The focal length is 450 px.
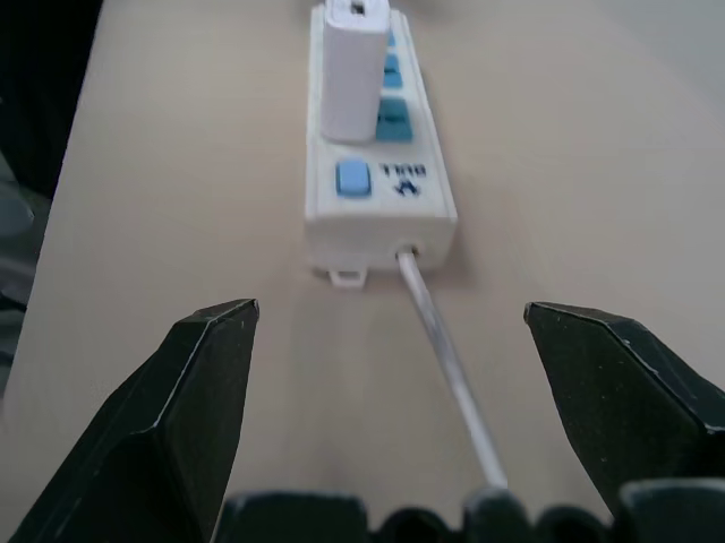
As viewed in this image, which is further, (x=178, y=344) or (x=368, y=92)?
(x=368, y=92)

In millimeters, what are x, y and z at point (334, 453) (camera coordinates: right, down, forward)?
(-7, 60, 146)

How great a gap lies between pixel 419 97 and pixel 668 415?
0.193m

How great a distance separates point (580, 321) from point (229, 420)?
2.60 inches

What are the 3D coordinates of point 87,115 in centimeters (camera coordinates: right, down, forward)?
(-15.0, -8.7, 24.7)

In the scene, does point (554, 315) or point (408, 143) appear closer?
point (554, 315)

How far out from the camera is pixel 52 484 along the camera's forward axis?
55 mm

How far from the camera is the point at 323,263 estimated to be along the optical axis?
186 mm

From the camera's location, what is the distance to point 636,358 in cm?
6.8

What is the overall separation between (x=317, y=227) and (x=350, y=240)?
0.58 inches

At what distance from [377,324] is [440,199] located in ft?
0.189

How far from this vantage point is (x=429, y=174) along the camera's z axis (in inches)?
7.39

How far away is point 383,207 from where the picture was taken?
0.566 feet

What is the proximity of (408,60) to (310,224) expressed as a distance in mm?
125

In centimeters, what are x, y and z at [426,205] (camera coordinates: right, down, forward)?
(2.7, -2.6, 17.6)

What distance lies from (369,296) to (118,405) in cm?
14.4

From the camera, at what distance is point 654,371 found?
2.54 inches

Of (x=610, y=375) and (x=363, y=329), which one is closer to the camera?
(x=610, y=375)

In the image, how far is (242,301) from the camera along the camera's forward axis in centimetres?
10.1

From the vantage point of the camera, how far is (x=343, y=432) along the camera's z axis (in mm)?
152

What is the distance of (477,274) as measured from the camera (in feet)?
0.686
